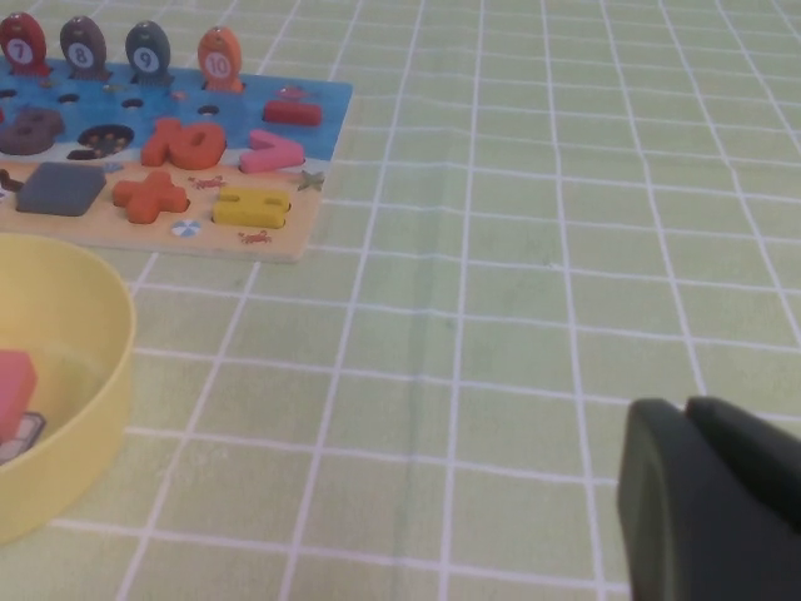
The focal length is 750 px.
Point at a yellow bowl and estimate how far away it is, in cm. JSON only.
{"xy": [68, 313], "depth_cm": 29.2}
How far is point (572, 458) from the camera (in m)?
0.271
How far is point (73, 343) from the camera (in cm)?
29.5
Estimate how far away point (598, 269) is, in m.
0.352
